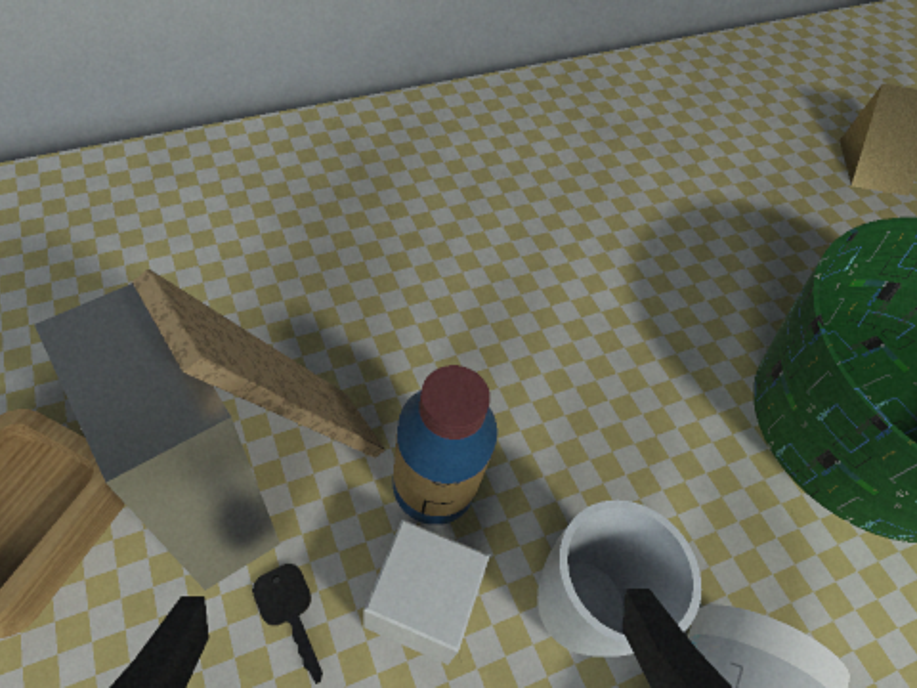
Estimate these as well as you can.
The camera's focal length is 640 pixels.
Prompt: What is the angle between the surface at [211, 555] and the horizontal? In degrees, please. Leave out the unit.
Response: 90

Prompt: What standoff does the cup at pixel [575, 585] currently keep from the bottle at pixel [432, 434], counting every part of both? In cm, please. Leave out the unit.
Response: 4.6

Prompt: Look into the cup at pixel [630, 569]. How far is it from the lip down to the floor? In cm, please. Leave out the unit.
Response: 7.0

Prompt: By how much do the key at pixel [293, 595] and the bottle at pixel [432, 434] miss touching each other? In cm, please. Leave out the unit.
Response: 6.2

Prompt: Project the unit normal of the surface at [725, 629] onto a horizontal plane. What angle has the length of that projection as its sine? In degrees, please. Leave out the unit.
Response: 55

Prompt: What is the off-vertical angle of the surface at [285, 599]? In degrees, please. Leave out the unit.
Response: 90

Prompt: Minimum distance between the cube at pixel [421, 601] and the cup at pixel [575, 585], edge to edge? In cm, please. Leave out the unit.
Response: 2.7

